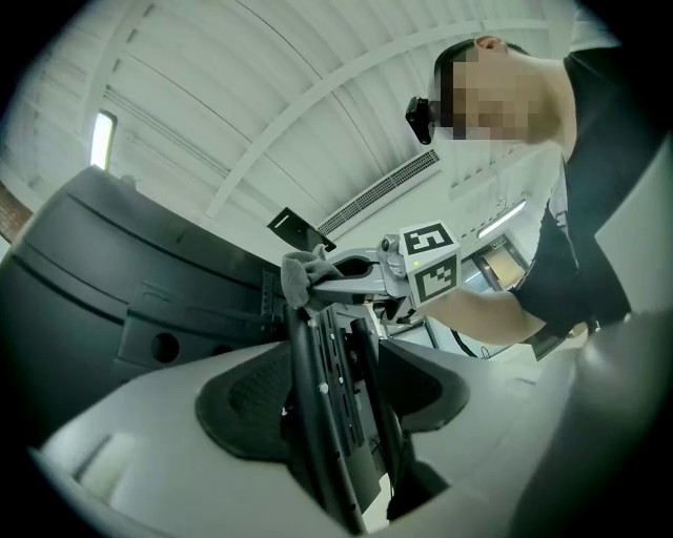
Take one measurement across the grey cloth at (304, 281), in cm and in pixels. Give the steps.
Real size ≈ 7.7 cm
Endpoints: (282, 288), (338, 271)
Apparent size = √((338 − 282)² + (288 − 271)²) = 59 px
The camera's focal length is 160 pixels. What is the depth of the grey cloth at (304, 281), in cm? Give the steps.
Depth = focal length × real size / apparent size = 160 × 7.7 / 59 = 20.9 cm
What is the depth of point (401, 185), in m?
1.31
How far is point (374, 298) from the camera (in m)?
0.20
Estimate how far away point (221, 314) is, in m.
0.18
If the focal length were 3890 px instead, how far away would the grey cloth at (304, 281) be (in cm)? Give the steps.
Depth = focal length × real size / apparent size = 3890 × 7.7 / 59 = 507.7 cm
